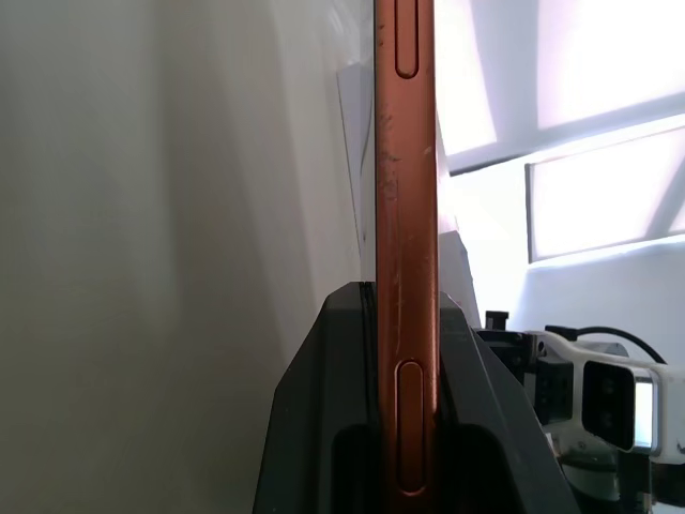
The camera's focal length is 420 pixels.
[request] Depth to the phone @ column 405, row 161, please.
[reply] Approximately 6.4 cm
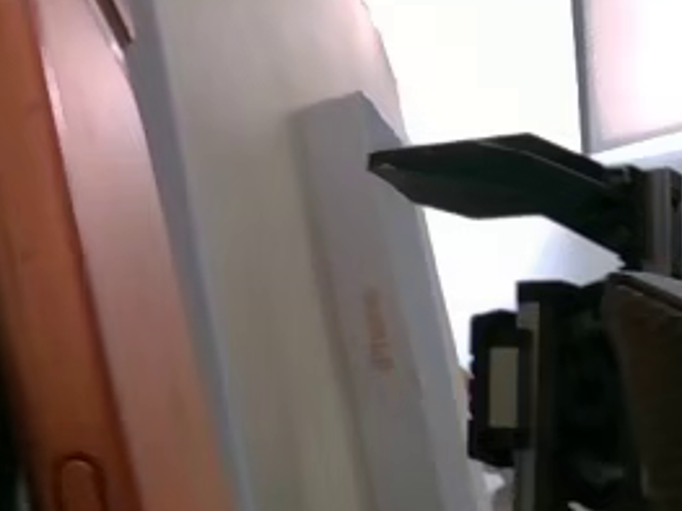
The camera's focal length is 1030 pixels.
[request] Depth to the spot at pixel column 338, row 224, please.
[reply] Approximately 41.2 cm
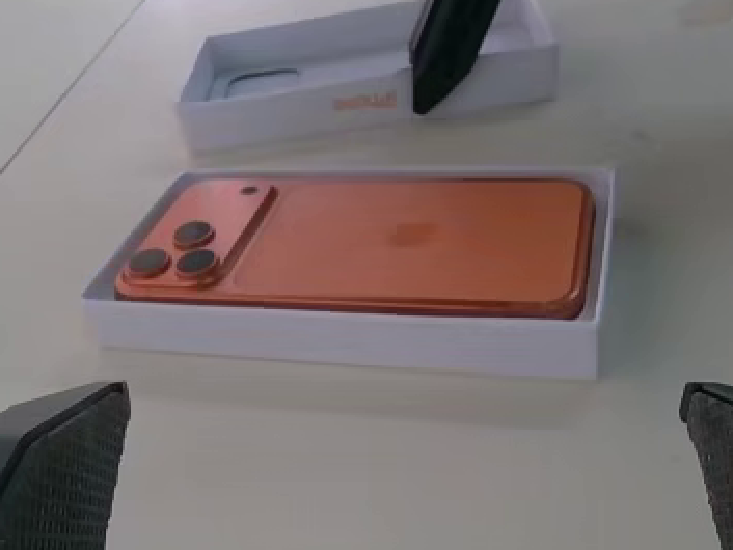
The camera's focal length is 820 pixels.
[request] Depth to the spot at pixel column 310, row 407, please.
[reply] Approximately 25.5 cm
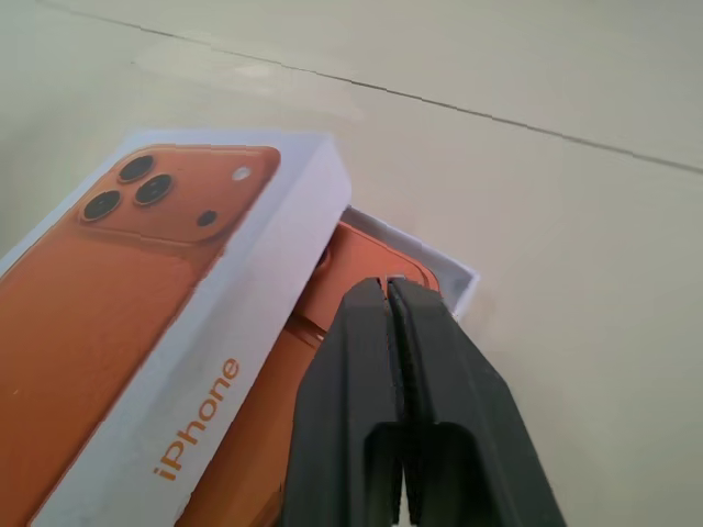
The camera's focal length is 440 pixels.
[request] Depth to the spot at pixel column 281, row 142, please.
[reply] Approximately 14.4 cm
